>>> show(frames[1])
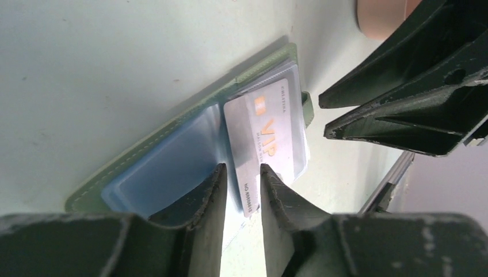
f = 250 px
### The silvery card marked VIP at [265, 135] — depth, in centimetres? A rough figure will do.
16

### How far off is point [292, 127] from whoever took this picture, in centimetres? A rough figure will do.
18

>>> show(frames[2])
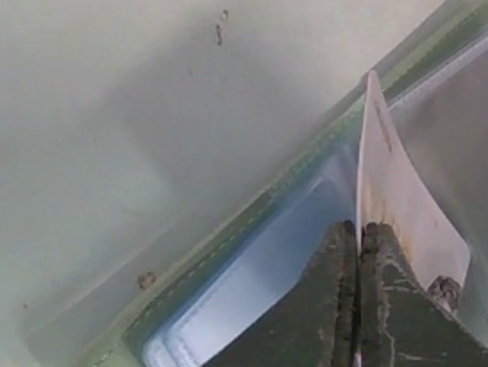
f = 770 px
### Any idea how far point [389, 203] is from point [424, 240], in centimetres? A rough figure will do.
3

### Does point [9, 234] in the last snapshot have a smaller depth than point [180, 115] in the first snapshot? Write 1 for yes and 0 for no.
0

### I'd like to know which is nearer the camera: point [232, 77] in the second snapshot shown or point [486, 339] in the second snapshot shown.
point [232, 77] in the second snapshot shown

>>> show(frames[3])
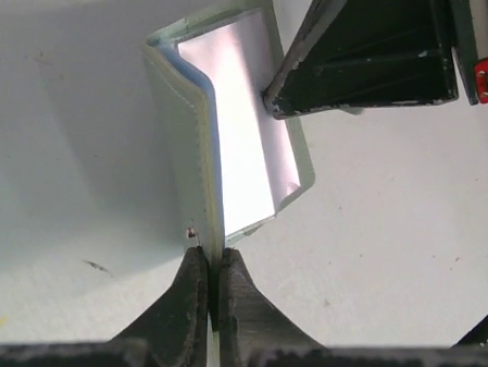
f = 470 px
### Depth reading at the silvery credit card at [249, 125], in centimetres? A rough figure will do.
22

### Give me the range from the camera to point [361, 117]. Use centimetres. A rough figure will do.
28

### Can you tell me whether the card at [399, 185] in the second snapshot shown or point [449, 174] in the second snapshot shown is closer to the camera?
card at [399, 185] in the second snapshot shown

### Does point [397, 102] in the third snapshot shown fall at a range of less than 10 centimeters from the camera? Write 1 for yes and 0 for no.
0

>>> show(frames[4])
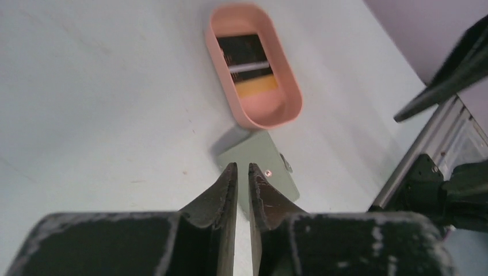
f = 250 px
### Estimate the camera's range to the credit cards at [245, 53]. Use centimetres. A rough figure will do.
39

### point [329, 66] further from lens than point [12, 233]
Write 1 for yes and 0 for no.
1

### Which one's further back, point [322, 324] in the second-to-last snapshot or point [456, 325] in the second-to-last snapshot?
point [456, 325] in the second-to-last snapshot

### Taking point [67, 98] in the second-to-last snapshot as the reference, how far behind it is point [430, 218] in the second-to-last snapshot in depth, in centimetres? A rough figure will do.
12

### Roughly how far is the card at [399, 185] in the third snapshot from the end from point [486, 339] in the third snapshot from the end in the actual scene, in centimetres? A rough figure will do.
7

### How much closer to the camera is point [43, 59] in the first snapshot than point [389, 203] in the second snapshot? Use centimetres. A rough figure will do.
7

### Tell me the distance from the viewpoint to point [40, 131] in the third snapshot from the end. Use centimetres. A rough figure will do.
16

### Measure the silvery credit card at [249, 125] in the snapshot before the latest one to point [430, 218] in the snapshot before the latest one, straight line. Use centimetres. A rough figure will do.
16

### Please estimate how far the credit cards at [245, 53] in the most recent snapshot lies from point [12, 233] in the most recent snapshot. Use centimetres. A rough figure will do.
36

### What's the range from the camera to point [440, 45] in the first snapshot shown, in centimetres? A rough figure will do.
16

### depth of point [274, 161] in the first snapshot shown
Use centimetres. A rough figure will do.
18

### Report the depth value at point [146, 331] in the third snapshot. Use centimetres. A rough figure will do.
8

